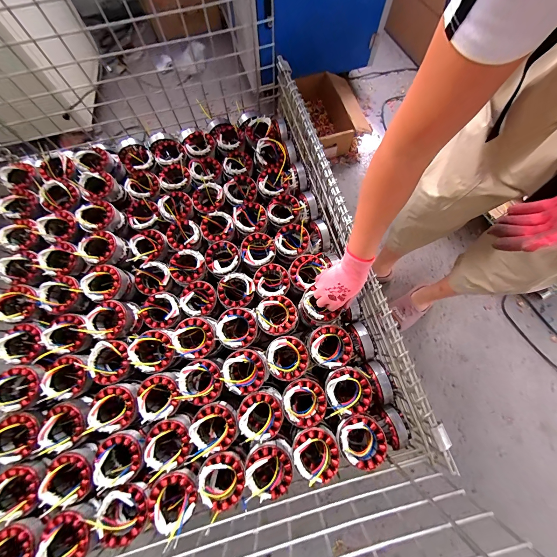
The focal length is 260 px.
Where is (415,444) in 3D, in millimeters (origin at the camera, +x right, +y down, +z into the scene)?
(268, 323, 499)

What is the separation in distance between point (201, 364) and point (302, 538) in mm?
312

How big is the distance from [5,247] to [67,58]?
45.4cm

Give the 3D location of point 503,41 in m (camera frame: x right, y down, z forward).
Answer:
(0.169, -0.178, 0.193)

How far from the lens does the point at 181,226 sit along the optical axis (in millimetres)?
678

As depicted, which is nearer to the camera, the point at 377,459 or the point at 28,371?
the point at 377,459

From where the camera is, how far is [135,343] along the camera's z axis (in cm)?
52.6

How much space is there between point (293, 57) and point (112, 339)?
1.193 metres

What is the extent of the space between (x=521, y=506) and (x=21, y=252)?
5.056ft

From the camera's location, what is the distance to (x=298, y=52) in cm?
100.8

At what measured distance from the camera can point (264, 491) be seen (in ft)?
1.487

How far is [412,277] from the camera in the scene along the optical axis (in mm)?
992

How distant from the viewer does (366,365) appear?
545 mm

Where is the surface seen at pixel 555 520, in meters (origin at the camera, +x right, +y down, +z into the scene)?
(0.825, 0.719, 0.762)

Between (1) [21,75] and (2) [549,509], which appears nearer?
(1) [21,75]

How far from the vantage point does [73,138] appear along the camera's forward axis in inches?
33.85

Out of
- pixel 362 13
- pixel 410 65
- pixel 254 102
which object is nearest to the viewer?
pixel 254 102

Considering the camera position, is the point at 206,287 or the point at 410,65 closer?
the point at 206,287

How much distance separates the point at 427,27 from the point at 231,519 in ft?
6.565

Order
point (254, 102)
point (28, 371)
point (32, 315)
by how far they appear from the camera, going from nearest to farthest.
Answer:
1. point (28, 371)
2. point (32, 315)
3. point (254, 102)

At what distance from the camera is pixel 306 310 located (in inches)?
21.34

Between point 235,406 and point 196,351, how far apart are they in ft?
0.466

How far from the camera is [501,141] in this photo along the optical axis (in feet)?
1.431
